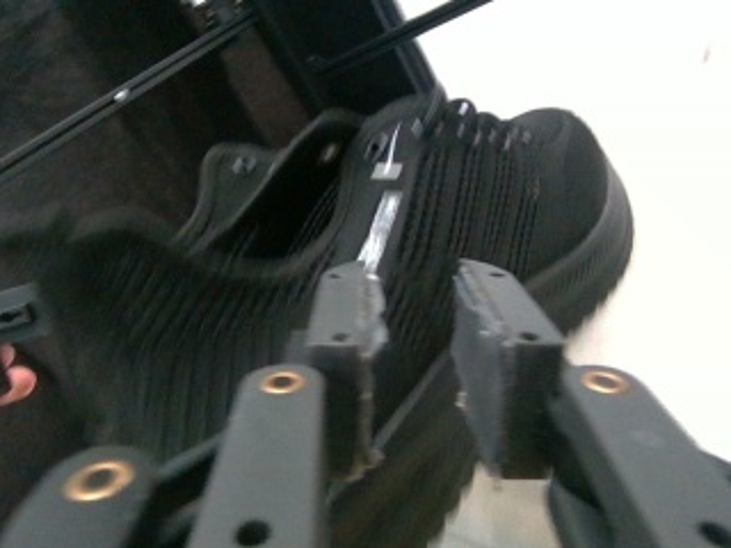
Say which is nearer to the lens: the spot at (254,87) or the spot at (113,144). Answer: The spot at (113,144)
Say which is nearer to the lens: the spot at (245,44) or the spot at (654,309). Answer: The spot at (654,309)
Distance of the spot at (373,49) relative to the spot at (254,87) in m? Answer: 0.38 meters
camera to the spot at (373,49) distance pls
I need it in m. Answer: 1.42 meters
Camera distance of the spot at (254,35) in m? Answer: 1.49 meters
Please tell me the depth of the spot at (368,49) as seen from the camera. I need it in m. Answer: 1.43 meters
Any idea how far the spot at (654,309) is from the spot at (245,44) in m? Answer: 1.41 meters
